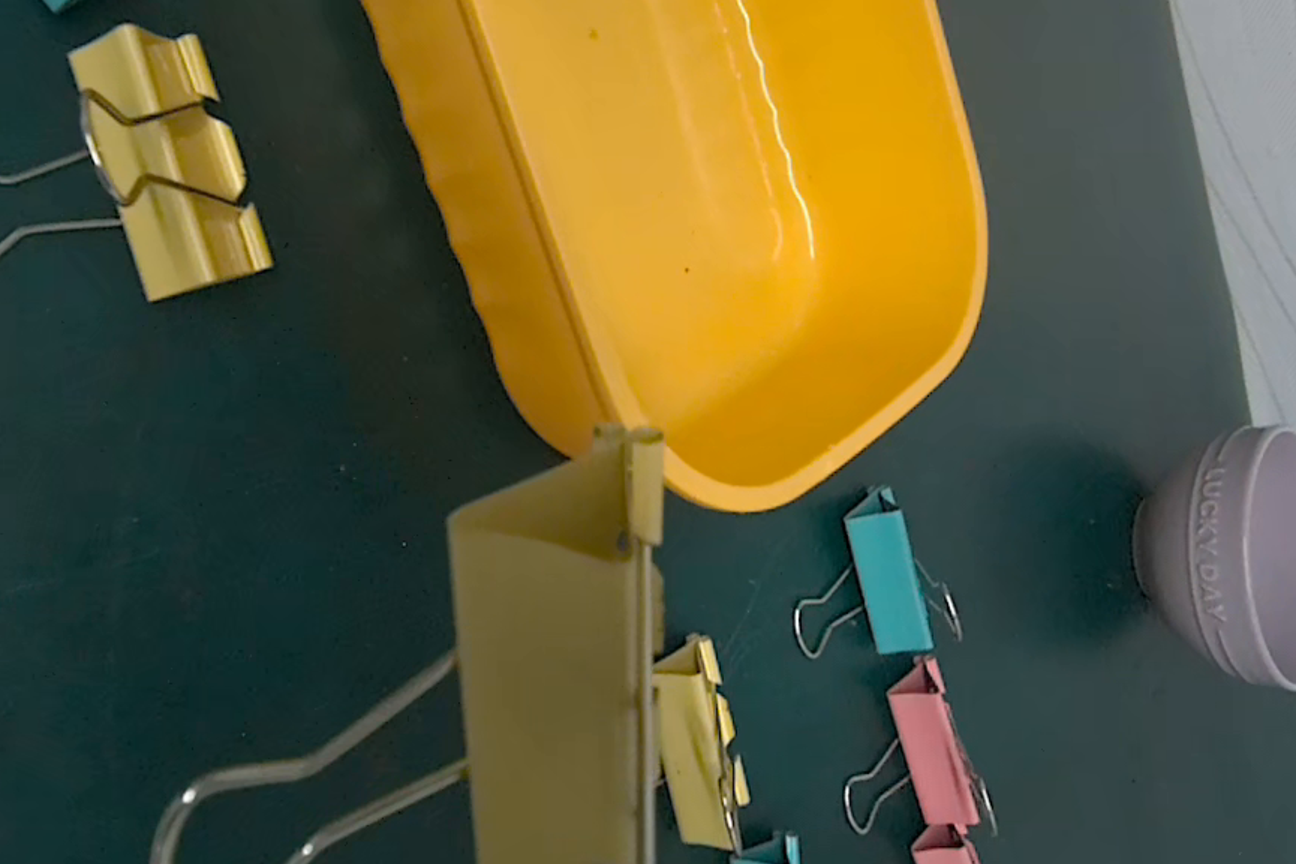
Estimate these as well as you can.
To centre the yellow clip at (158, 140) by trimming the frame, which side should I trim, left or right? right
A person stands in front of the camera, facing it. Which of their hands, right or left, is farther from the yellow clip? left
